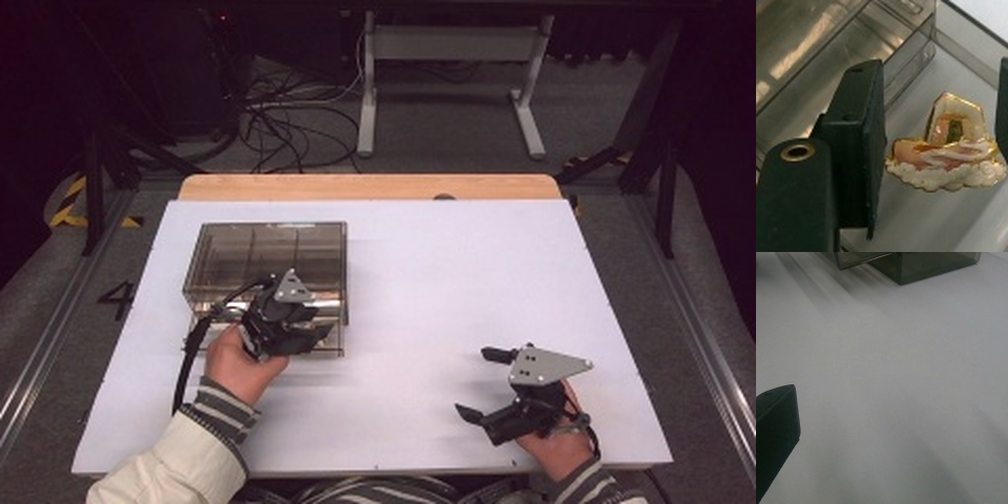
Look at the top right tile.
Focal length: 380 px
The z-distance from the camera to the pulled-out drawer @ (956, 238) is 152 millimeters.
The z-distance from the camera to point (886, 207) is 160 millimeters.
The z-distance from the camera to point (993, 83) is 171 millimeters.
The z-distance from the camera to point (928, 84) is 176 millimeters.
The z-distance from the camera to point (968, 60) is 175 millimeters.
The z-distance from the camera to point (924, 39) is 161 millimeters.
